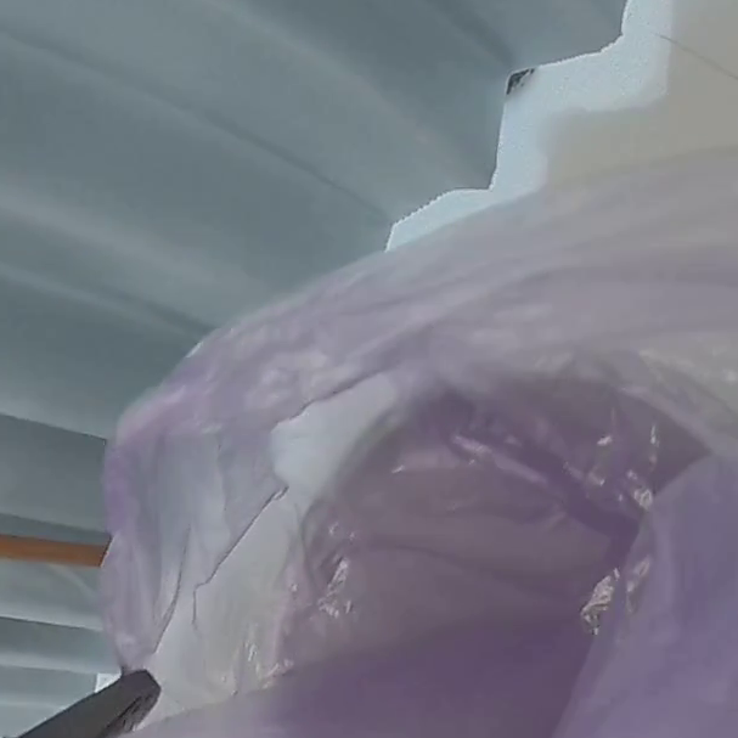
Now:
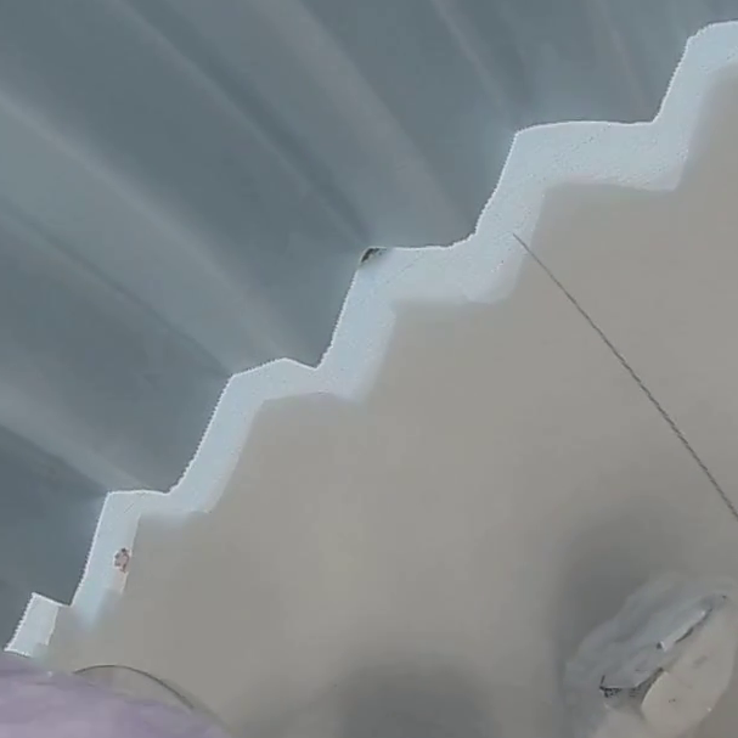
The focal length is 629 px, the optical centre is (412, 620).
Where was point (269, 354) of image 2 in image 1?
[436, 187]
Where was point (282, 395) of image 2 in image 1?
[457, 219]
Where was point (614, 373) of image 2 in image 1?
out of view
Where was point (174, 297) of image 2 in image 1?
[331, 149]
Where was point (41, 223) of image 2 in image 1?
[190, 98]
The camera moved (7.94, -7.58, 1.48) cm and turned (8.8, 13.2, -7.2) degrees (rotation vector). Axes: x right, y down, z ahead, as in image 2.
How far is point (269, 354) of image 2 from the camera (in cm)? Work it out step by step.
Match in image 1: (436, 187)
Lens distortion: too large to triangulate
Estimated depth ≈ 61.5 cm
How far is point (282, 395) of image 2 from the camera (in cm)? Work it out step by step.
Match in image 1: (457, 219)
Lens distortion: too large to triangulate
Estimated depth ≈ 60.1 cm
